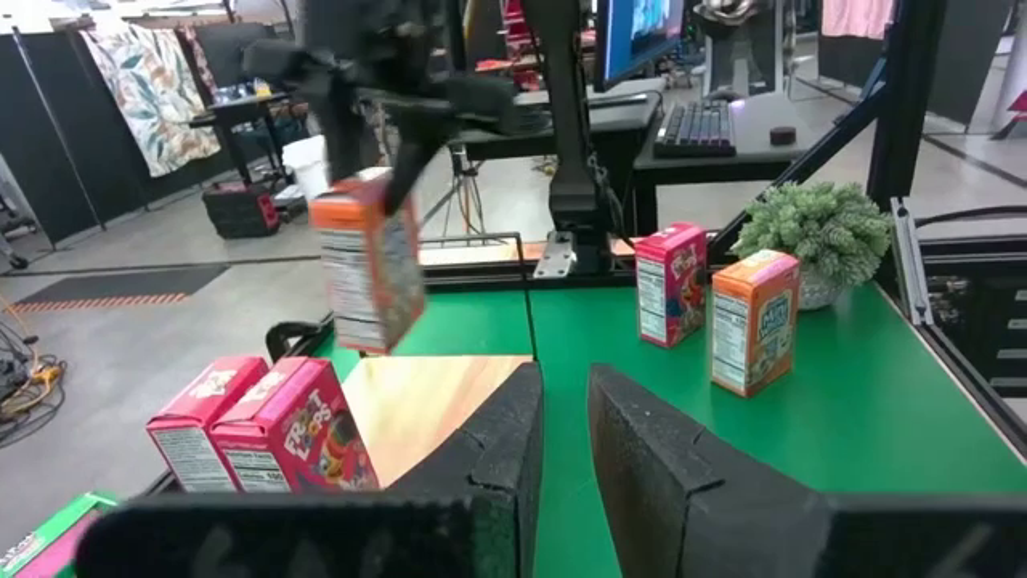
Laying a cloth over one half of the frame, left or right, which half leaves the pink-red cereal box at column 671, row 249 covered?
Answer:
right
If the hand sits mid-frame, which side of it, left or right, has more room to spare because of the orange box at column 758, row 283?
Answer:
left
